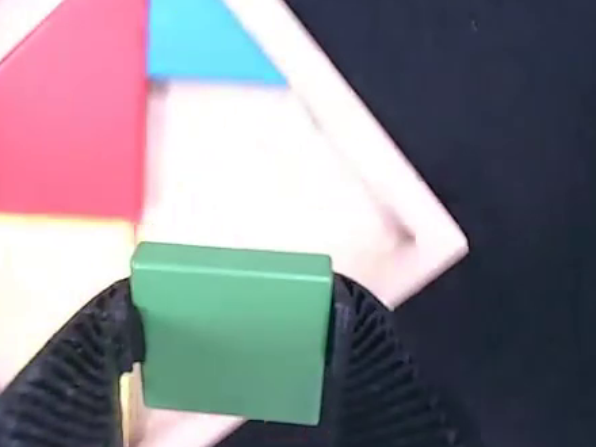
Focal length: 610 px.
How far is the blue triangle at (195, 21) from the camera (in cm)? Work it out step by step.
Physical span: about 2.3 cm
Endpoints: (148, 59), (222, 0)
Span in pixels = sqrt((222 - 148)^2 + (59 - 0)^2) = 95 px
Distance = focal length * physical span / span in pixels = 610 * 2.3 / 95 = 14.8 cm
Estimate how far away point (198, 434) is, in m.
0.180
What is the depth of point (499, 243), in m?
0.175
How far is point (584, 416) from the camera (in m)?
0.194
